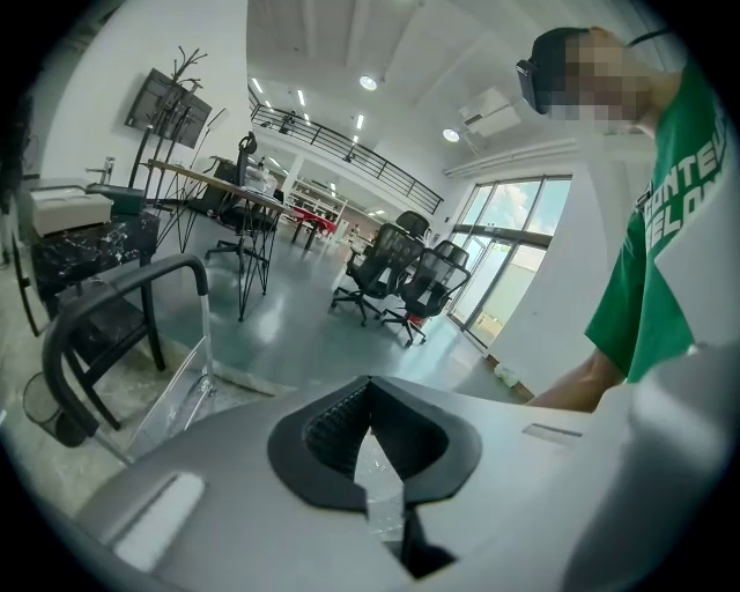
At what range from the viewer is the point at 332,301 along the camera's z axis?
5.895ft

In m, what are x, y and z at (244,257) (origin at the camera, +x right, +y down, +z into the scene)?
(-1.397, -0.431, 1.710)

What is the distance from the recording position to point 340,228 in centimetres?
560.6

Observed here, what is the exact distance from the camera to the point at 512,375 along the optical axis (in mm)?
2155

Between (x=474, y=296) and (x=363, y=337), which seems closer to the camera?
(x=363, y=337)

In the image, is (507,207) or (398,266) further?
(507,207)

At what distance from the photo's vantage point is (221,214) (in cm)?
122.7

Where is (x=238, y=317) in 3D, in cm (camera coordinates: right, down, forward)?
(-83.9, 14.2, 97.7)

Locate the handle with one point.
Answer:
[124,285]

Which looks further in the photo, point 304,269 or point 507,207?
point 507,207

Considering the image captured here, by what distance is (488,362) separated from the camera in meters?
2.685

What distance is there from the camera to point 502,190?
3900 millimetres

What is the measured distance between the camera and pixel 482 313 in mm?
3534

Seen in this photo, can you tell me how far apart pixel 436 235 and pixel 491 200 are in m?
2.134

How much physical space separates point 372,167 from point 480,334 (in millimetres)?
6015

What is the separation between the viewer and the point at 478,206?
15.368 feet

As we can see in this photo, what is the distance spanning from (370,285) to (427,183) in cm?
612.0

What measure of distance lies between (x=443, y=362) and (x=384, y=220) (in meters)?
6.034
